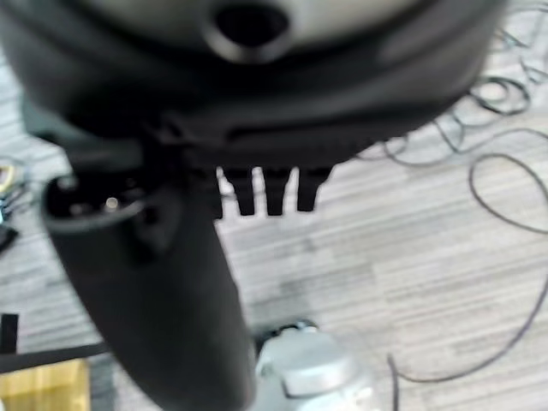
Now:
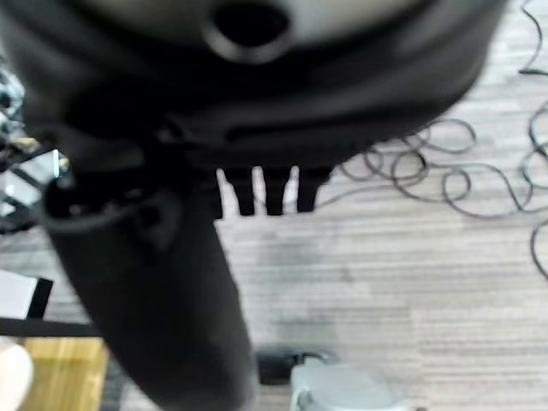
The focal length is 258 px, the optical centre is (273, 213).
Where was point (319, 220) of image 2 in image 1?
hidden
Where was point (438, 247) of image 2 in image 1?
[388, 201]
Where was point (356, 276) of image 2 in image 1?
[318, 244]
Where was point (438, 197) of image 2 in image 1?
[381, 153]
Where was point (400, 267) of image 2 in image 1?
[357, 227]
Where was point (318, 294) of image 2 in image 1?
[286, 270]
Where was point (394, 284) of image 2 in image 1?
[354, 245]
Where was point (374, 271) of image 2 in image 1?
[334, 236]
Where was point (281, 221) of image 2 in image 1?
hidden
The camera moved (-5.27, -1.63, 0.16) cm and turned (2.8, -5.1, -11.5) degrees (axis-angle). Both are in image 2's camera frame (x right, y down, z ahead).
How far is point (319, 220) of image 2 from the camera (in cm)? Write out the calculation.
Same point in image 1: hidden, so can't triangulate
Estimated depth ≈ 68.3 cm
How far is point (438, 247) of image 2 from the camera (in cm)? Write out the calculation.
Same point in image 1: (388, 201)
Lens distortion: small
Without the rotation = (388, 201) rotated by (-2.8, 5.1, 11.5) degrees = (416, 240)
Parallax in x = 416 - 438 = -22 px
Pixels from centre = 416 - 273 = 143 px
Depth = (focal length × move right - pixels from centre × move ahead) / parallax = (258 × (-5.27) - 143 × 0.16) / (-22) = (-1359.66 - 22.88) / (-22) = -1382.54 / (-22) = 62.8 cm
